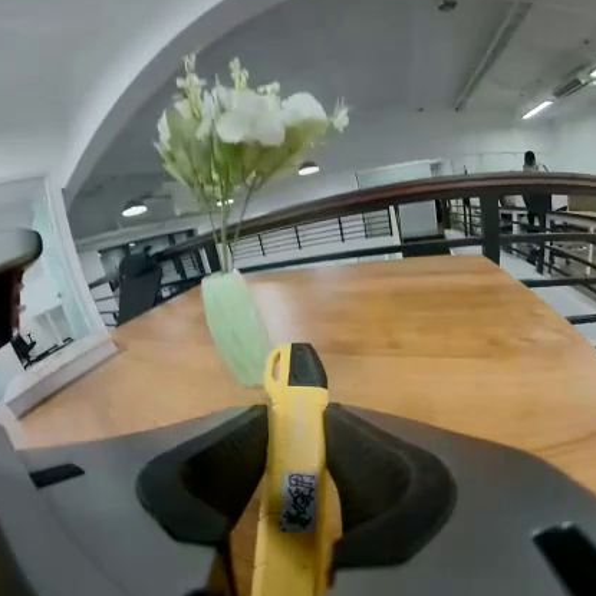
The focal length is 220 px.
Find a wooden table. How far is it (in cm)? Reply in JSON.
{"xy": [464, 338], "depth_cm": 24.9}
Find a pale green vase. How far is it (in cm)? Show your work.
Location: (234, 326)
Opposite edges: (213, 338), (263, 320)
Apparent span = sqrt((263 - 213)**2 + (338 - 320)**2) = 53 px
Physical span ~ 5.6 cm
Depth = focal length * physical span / apparent span = 220 * 5.6 / 53 = 23.2 cm
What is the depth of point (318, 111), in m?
0.15
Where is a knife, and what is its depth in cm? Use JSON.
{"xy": [293, 497], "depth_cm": 8.0}
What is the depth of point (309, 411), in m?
0.10
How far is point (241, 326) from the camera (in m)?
0.21
